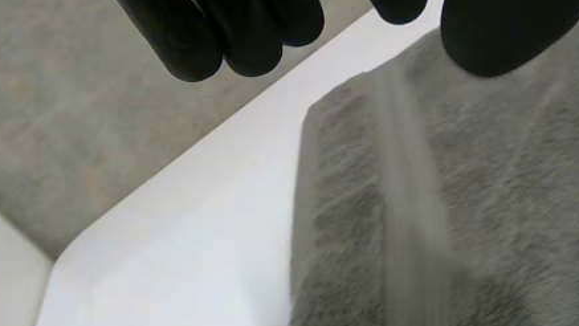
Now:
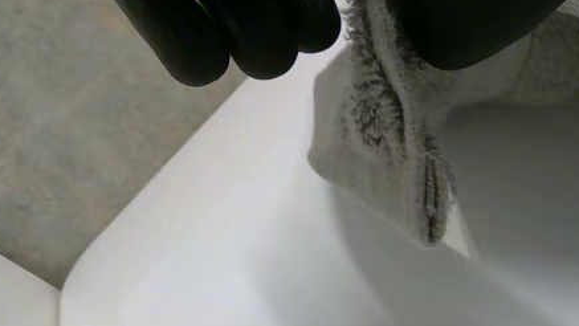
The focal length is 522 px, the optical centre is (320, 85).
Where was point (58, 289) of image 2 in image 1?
[52, 261]
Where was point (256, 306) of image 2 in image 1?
[200, 310]
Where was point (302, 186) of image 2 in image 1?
[268, 208]
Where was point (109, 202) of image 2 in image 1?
[111, 189]
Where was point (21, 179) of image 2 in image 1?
[37, 156]
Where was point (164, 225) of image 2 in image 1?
[151, 221]
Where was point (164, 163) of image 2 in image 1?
[167, 163]
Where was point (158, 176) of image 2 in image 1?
[159, 174]
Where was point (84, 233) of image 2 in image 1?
[84, 215]
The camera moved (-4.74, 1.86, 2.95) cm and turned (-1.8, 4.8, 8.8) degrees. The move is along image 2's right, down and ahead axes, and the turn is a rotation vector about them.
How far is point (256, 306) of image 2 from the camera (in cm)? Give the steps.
In image 1: (200, 310)
Lens distortion: small
Without the rotation = (200, 310) rotated by (1.8, -4.8, -8.8) degrees = (190, 314)
Shift in x = 190 - 256 = -66 px
Pixels from centre = 190 - 320 = -130 px
Depth = (focal length * move right - pixels from centre * move ahead) / shift = (522 * (-4.74) - (-130) * 2.95) / (-66) = (-2474.28 - (-383.5)) / (-66) = -2090.78 / (-66) = 31.7 cm
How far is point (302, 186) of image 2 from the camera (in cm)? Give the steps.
In image 1: (268, 208)
Lens distortion: small
Without the rotation = (268, 208) rotated by (1.8, -4.8, -8.8) degrees = (242, 202)
Shift in x = 242 - 302 = -60 px
Pixels from centre = 242 - 320 = -78 px
Depth = (focal length * move right - pixels from centre * move ahead) / shift = (522 * (-4.74) - (-78) * 2.95) / (-60) = (-2474.28 - (-230.1)) / (-60) = -2244.18 / (-60) = 37.4 cm
